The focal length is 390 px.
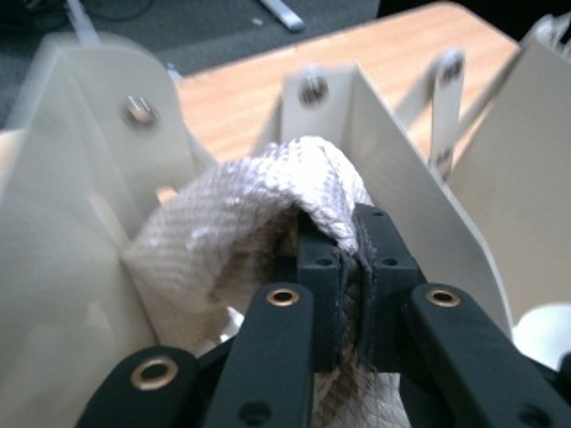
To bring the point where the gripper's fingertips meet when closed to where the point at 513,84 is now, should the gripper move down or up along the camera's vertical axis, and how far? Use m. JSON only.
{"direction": "up", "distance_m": 0.060}

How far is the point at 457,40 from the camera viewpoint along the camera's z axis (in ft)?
1.353

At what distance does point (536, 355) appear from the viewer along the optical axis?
21.9 centimetres

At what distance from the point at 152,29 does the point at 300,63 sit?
1344 mm

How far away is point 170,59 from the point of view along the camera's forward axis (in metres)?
1.378

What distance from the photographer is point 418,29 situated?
421 mm

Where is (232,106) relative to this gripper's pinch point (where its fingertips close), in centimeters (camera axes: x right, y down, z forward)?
(-5.9, -10.0, 22.1)

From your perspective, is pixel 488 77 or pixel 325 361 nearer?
pixel 325 361

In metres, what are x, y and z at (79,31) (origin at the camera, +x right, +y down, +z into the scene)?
(-0.739, -0.658, 1.415)

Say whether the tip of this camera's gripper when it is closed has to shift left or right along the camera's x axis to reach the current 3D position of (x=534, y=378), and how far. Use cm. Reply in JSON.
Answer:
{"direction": "right", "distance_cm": 1.9}

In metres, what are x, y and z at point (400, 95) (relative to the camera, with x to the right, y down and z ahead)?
(0.106, -0.109, 0.352)

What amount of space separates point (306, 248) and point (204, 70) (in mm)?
1392

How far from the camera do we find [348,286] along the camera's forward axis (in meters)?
0.087

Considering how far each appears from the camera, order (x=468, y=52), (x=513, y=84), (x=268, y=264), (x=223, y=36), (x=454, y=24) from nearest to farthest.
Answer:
1. (x=268, y=264)
2. (x=513, y=84)
3. (x=468, y=52)
4. (x=454, y=24)
5. (x=223, y=36)

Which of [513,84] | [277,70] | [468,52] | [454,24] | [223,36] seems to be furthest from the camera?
[223,36]

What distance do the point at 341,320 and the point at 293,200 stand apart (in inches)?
1.14

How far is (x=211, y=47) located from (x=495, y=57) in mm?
1229

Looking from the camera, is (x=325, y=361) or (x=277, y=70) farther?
(x=277, y=70)

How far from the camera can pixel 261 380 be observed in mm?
53

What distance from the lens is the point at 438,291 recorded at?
7.1cm

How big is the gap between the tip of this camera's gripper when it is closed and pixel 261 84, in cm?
27.3

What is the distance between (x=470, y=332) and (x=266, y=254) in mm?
53

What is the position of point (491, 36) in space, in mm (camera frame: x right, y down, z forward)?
(230, -198, 420)

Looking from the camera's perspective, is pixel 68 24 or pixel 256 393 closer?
pixel 256 393

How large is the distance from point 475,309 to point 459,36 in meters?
0.441

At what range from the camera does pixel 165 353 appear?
0.204ft

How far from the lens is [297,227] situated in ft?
0.310
